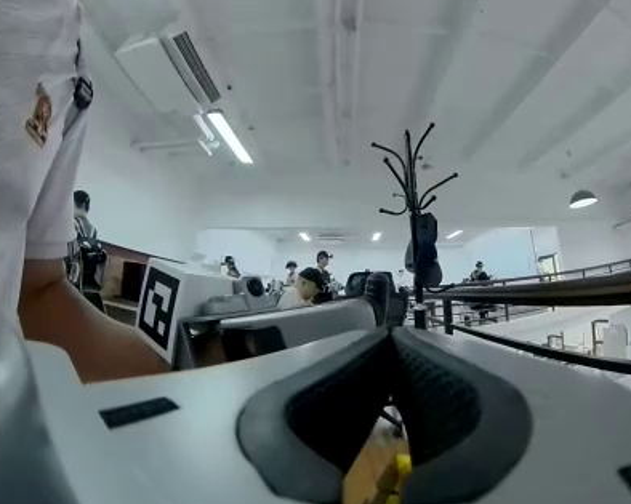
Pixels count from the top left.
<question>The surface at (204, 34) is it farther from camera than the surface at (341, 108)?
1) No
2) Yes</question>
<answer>1</answer>
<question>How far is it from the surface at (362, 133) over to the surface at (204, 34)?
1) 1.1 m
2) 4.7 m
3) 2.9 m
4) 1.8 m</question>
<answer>3</answer>
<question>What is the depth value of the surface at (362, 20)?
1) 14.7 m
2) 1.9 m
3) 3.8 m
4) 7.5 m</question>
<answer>2</answer>
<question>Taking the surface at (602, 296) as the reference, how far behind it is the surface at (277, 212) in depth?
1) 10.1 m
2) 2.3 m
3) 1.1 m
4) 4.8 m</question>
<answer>4</answer>
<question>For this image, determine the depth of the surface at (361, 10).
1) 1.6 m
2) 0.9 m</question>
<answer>1</answer>
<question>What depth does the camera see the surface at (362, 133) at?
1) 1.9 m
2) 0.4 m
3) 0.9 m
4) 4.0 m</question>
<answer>4</answer>
